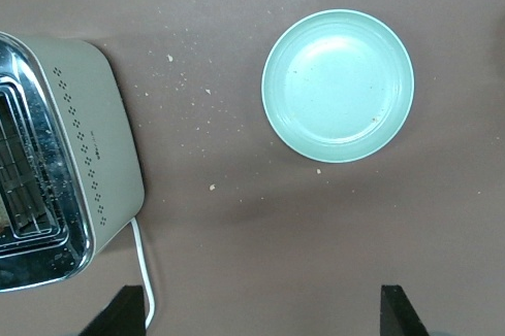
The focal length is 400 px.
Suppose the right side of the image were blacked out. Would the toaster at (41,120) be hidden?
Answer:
no
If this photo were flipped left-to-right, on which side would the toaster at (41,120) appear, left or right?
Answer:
right
